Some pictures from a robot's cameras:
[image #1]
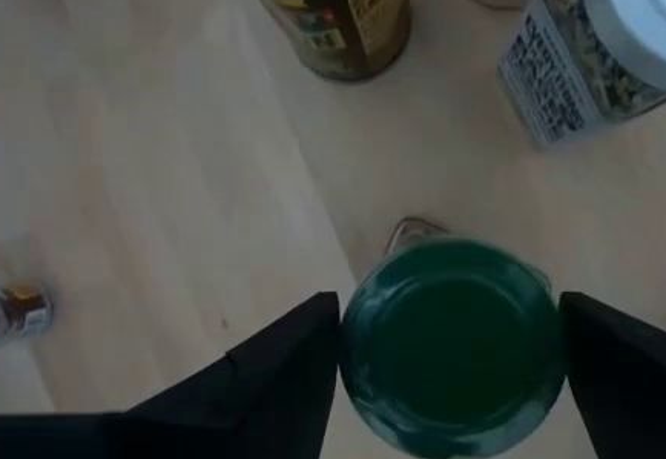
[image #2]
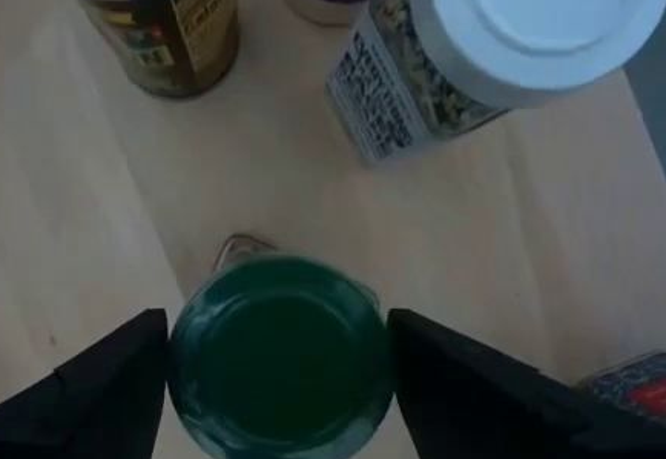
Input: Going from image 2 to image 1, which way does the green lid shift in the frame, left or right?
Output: Right
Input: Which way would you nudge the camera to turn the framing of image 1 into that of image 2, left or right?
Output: Right
